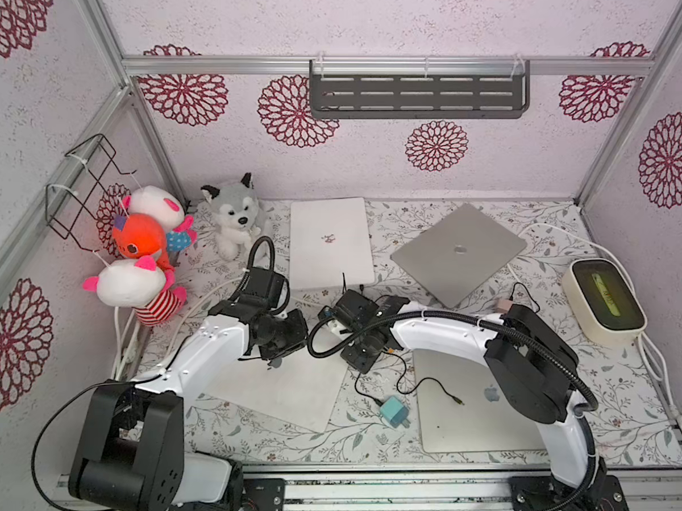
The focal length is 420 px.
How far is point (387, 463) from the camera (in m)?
0.805
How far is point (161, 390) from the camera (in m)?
0.458
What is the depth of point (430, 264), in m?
1.085
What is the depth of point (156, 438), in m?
0.424
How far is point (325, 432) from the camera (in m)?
0.832
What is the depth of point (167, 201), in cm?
94.9
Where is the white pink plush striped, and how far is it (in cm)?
(142, 284), 82.1 cm
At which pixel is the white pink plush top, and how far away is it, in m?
(156, 201), 0.952 m
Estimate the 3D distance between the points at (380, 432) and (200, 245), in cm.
66.9
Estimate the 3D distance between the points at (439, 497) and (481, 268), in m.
0.525
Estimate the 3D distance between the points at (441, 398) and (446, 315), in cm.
34.0
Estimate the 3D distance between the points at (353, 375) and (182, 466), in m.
0.477
